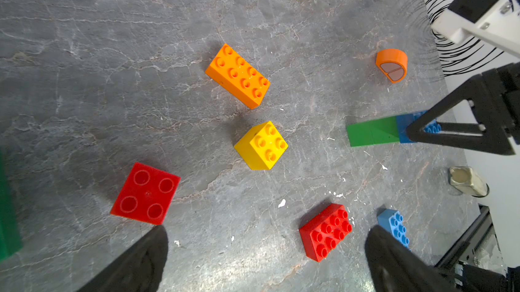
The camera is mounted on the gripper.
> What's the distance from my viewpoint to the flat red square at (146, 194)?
13.7 centimetres.
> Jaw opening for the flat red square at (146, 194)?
3.1 centimetres.
